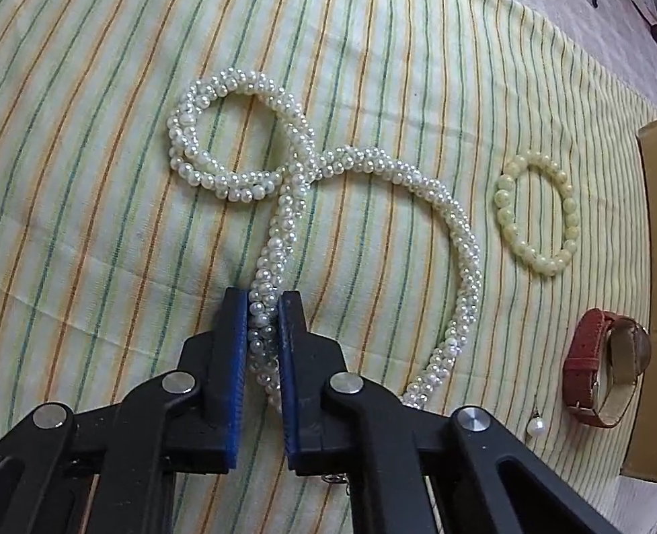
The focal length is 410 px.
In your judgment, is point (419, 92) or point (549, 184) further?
point (549, 184)

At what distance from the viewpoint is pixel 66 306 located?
0.318 feet

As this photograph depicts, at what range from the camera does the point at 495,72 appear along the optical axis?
17.3 cm

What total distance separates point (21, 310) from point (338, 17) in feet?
0.497

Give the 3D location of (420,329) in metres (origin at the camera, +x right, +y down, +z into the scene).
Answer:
(0.032, 0.022, 0.142)

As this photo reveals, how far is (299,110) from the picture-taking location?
0.129 m

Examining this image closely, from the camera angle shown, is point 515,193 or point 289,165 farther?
point 515,193

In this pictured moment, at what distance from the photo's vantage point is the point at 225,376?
0.283 feet

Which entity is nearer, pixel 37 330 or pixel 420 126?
pixel 37 330

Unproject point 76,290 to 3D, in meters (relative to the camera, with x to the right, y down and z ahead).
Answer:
(-0.068, 0.009, 0.099)

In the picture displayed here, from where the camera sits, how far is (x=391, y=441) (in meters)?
0.071

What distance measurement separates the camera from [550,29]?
7.78 inches

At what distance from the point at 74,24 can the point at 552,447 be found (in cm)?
26.9

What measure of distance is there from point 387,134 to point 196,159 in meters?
0.070

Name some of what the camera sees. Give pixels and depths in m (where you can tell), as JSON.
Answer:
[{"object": "single pearl drop", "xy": [537, 425], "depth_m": 0.160}, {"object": "braided pearl necklace", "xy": [456, 236]}, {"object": "pale yellow bead bracelet", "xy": [536, 214]}, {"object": "brown-strap watch", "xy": [606, 367]}]

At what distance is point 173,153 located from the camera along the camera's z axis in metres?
0.112

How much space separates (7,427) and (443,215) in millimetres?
162

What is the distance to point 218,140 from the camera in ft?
0.390
